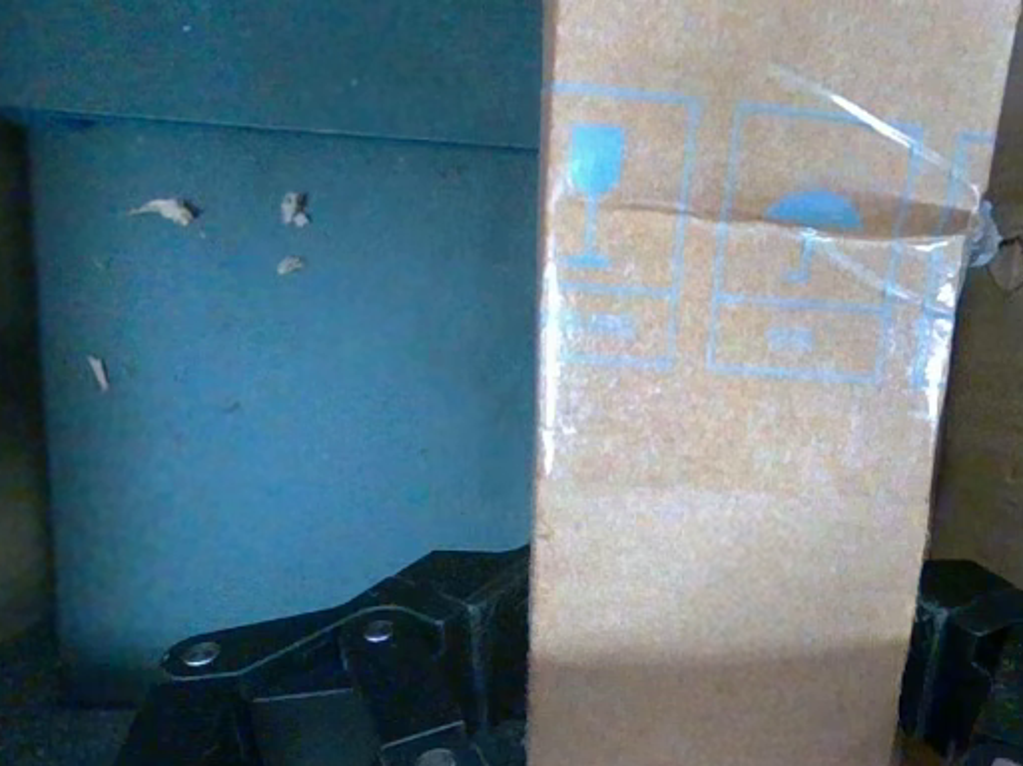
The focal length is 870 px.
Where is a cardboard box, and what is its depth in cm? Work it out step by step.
Position in the image: (768, 144)
Opposite edges: (538, 441), (931, 452)
Size in pixels = √((931 − 538)² + (452 − 441)²) = 393 px
Real size ≈ 5.1 cm
Distance = focal length × real size / size in pixels = 870 × 5.1 / 393 = 11.3 cm
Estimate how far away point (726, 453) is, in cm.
11.2
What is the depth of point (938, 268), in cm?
10.9
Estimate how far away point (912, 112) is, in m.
0.10
